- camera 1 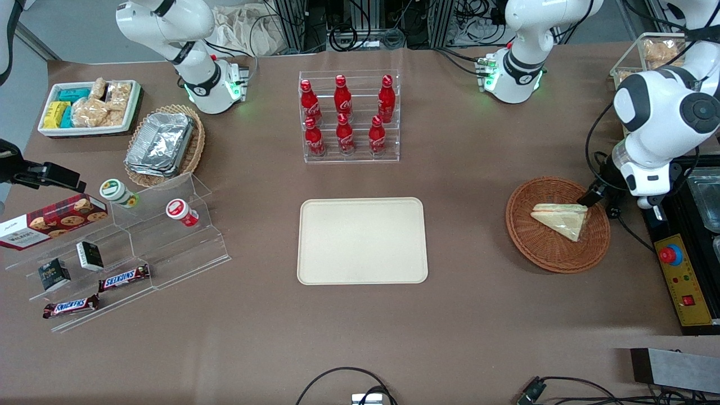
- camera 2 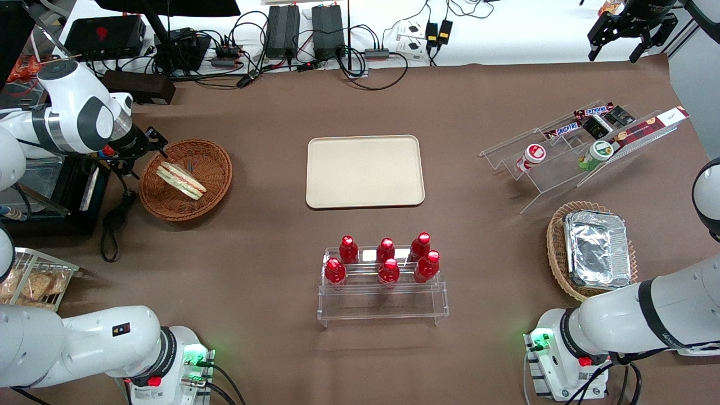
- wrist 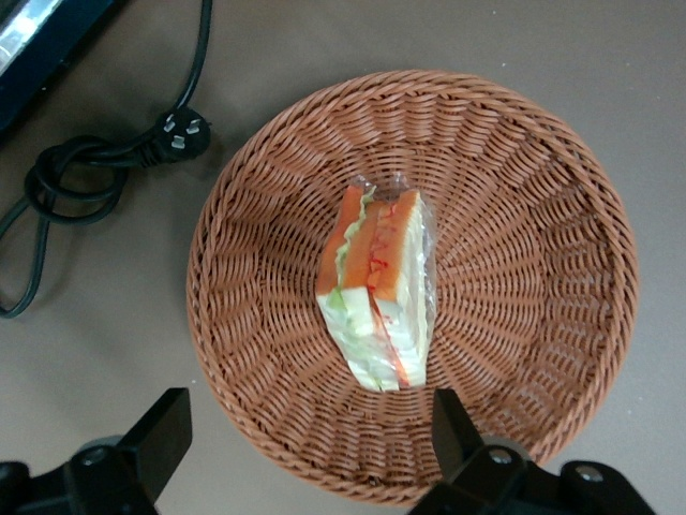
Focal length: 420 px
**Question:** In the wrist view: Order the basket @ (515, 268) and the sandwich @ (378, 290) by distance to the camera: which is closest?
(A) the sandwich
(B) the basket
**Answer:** A

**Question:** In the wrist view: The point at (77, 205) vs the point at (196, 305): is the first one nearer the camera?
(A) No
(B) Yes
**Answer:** A

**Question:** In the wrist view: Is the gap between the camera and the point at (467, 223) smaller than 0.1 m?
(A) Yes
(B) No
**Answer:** B

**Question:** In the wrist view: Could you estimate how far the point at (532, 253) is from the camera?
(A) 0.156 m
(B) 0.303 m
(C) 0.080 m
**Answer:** B

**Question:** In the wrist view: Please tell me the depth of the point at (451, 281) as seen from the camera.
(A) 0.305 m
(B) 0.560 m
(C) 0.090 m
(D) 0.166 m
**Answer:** A

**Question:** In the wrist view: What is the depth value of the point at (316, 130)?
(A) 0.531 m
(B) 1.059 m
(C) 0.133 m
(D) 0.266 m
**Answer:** D

